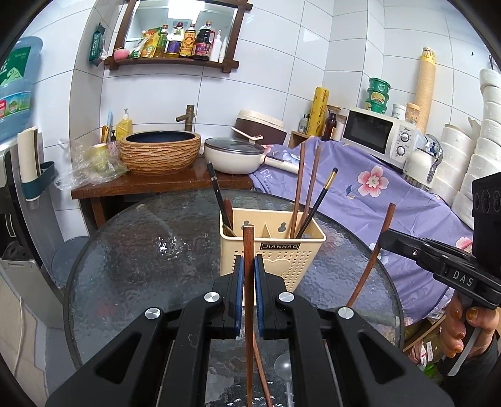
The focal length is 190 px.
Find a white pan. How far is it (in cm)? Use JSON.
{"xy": [230, 156], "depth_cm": 75.9}
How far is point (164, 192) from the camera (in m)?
0.69
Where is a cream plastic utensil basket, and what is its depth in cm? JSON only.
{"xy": [287, 259], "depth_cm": 25.3}
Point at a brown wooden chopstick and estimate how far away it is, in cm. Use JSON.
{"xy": [390, 211], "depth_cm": 14.5}
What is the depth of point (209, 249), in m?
0.42
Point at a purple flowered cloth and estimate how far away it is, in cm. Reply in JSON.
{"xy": [364, 187], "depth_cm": 79.4}
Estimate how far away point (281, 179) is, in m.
0.85
